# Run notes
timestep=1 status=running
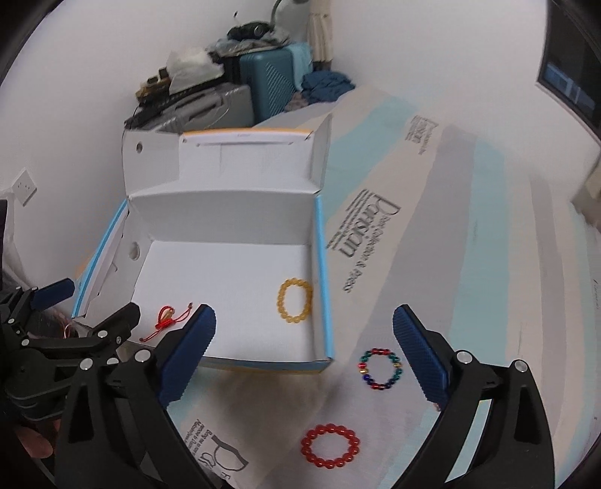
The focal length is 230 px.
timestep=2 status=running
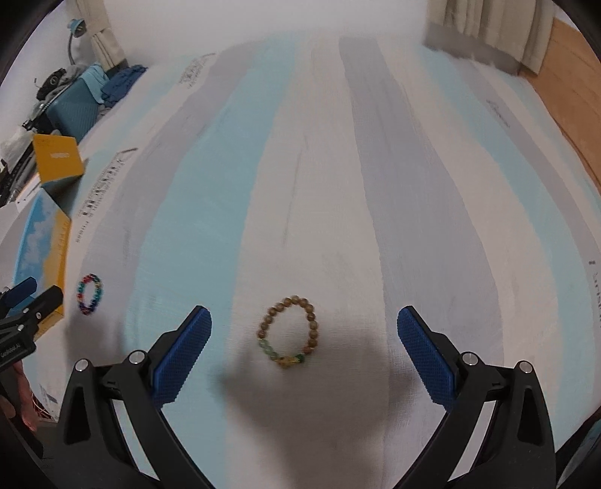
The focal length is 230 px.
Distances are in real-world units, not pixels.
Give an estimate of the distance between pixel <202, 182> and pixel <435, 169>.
roughly 357 mm
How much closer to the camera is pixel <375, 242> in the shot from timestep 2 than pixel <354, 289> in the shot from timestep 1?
126 mm
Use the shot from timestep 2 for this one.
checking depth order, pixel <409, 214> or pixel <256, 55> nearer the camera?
pixel <409, 214>
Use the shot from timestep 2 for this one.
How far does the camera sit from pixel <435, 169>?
roughly 305 mm
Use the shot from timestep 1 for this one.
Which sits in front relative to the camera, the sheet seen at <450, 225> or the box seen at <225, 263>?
the box
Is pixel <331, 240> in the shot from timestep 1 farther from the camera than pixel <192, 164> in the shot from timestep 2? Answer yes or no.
yes
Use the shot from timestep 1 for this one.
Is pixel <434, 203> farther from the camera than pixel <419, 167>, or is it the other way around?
pixel <419, 167>
